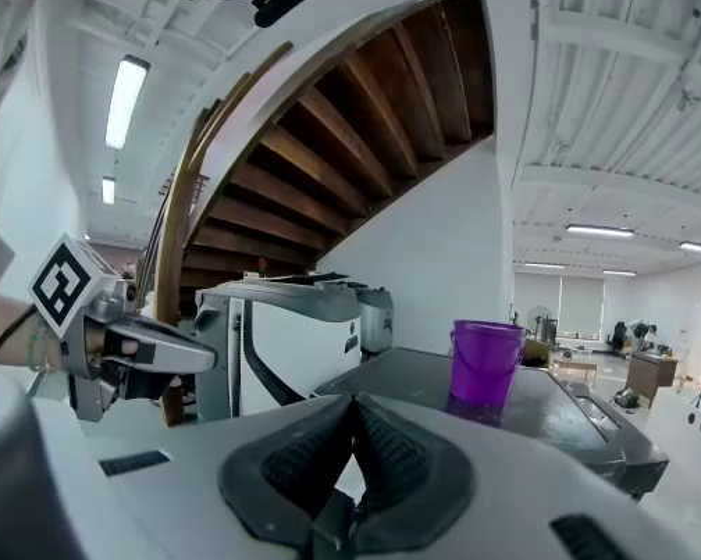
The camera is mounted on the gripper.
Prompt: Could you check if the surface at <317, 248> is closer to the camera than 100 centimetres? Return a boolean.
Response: False

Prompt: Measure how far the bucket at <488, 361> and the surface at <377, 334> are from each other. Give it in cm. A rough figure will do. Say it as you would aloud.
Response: One hundred four centimetres

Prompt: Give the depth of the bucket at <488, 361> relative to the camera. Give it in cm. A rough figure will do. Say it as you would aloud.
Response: Thirty-seven centimetres

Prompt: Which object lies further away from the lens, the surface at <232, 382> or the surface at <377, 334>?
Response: The surface at <377, 334>

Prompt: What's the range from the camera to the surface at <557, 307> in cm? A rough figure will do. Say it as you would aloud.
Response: Four hundred fifteen centimetres

